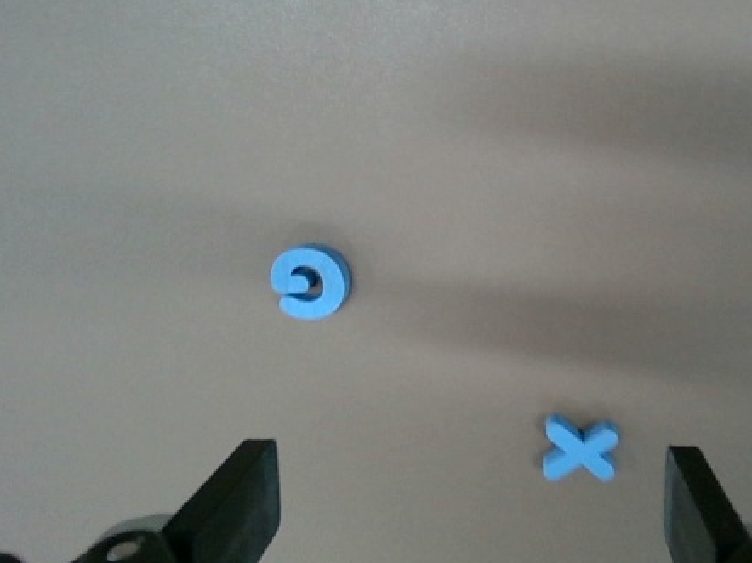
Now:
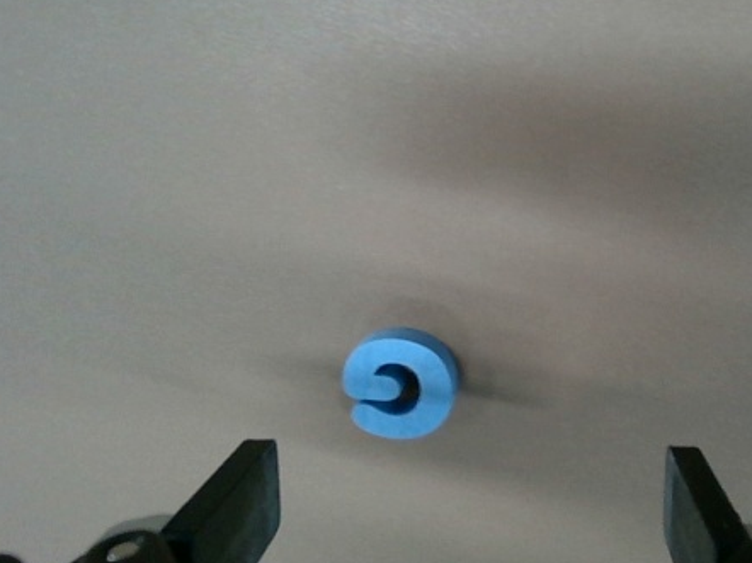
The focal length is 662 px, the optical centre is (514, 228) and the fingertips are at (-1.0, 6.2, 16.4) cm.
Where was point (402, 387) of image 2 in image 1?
[310, 282]
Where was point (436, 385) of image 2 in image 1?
[332, 279]
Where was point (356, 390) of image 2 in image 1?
[279, 287]
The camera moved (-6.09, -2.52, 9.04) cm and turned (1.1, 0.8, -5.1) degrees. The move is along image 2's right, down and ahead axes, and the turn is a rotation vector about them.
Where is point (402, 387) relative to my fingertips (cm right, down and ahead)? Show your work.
In image 1: (310, 282)
Lens distortion: small
With the camera's turn undone = (310, 282) rotated by (-1.1, -0.8, 5.1) degrees = (295, 276)
Shift in y = 276 - 387 = -111 px
Pixels from centre = 276 - 228 = 48 px
Depth = (focal length * move down - pixels from centre * move ahead) / shift = (662 * (-2.52) - 48 * 9.04) / (-111) = (-1668.24 - 433.92) / (-111) = -2102.16 / (-111) = 18.9 cm
Right of the camera = (x - centre x) * depth / focal length = (402 - 514) * 18.9 / 662 = -3.2 cm
Down from the camera = (y - centre y) * depth / focal length = (387 - 228) * 18.9 / 662 = 4.5 cm
From the fingertips = (right, down, depth) - fingertips = (-3.2, 4.5, 18.9) - (-1.0, 6.2, 16.4) = (-2.2, -1.7, 2.5) cm
Would closing now pinch that exact spot? no
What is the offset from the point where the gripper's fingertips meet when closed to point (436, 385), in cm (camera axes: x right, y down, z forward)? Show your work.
In image 1: (332, 279)
Lens distortion: small
With the camera's turn undone = (332, 279) rotated by (-1.1, -0.8, 5.1) degrees = (317, 275)
Shift in x = 317 - 436 = -119 px
Pixels from centre = 317 - 514 = -197 px
Depth = (focal length * move right - pixels from centre * move ahead) / shift = (662 * (-6.09) - (-197) * 9.04) / (-119) = (-4031.58 - (-1780.88)) / (-119) = -2250.7 / (-119) = 18.9 cm
Right of the camera = (x - centre x) * depth / focal length = (436 - 514) * 18.9 / 662 = -2.2 cm
Down from the camera = (y - centre y) * depth / focal length = (385 - 228) * 18.9 / 662 = 4.5 cm
From the fingertips = (right, down, depth) - fingertips = (-2.2, 4.5, 18.9) - (-1.0, 6.2, 16.4) = (-1.2, -1.7, 2.5) cm
Would closing now pinch that exact spot? no
